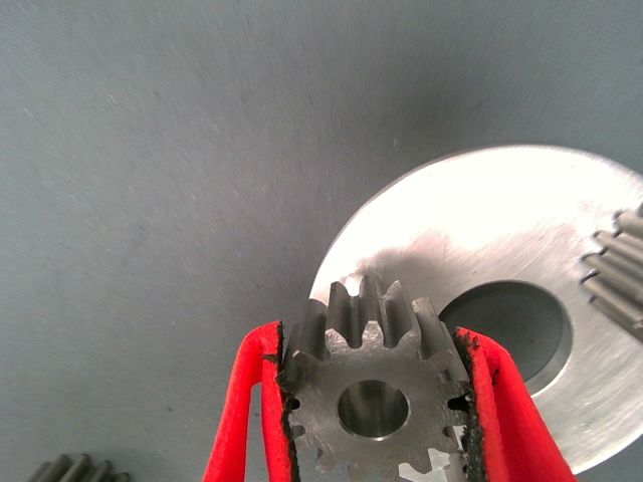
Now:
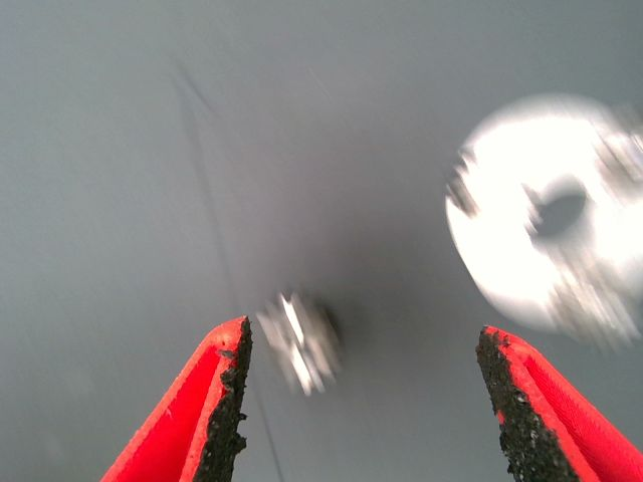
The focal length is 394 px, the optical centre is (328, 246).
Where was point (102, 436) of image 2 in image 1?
out of view
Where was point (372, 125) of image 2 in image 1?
[152, 224]
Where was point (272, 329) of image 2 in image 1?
out of view
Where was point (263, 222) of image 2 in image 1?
[1, 373]
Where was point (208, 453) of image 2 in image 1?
on the gripper
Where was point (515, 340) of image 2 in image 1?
on the gripper
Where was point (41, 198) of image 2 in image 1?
out of view
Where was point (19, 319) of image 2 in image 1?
out of view
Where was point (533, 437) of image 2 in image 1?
on the gripper
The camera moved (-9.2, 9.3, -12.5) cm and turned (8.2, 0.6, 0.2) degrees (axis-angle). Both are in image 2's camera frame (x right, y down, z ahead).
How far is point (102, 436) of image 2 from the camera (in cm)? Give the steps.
Same point in image 1: out of view, so can't triangulate
Depth by eye ≈ 31.2 cm
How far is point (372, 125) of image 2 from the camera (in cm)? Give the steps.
Same point in image 1: (152, 224)
Lens distortion: small
Without the rotation = (152, 224) rotated by (-8.2, -0.6, -0.2) degrees = (147, 281)
Shift in x = 147 - 372 = -225 px
Pixels from centre = 147 - 328 = -181 px
Depth = (focal length × move right - pixels from centre × move ahead) / shift = (394 × (-9.2) - (-181) × (-12.5)) / (-225) = (-3624.8 - 2262.5) / (-225) = -5887.3 / (-225) = 26.2 cm
